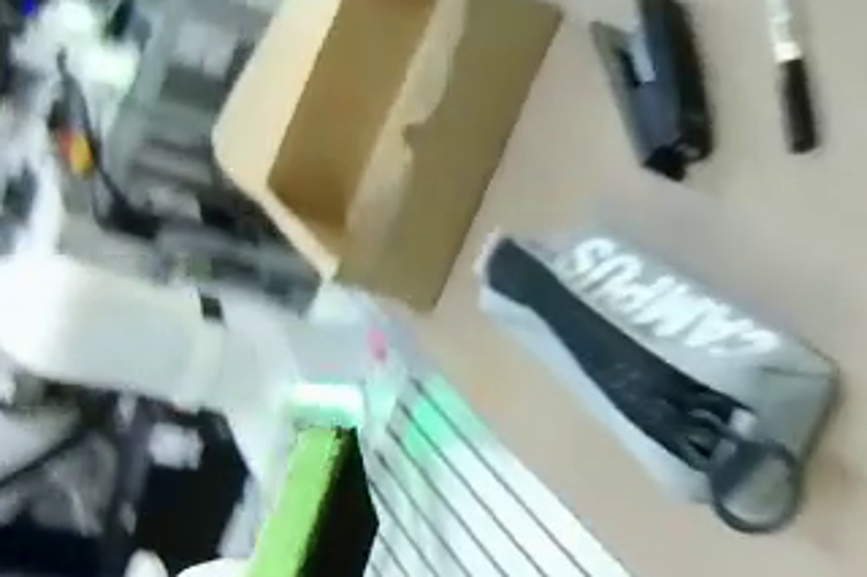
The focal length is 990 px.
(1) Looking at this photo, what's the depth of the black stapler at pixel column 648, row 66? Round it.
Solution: Roughly 57 cm.
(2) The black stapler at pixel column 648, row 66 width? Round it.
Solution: Something like 5 cm.
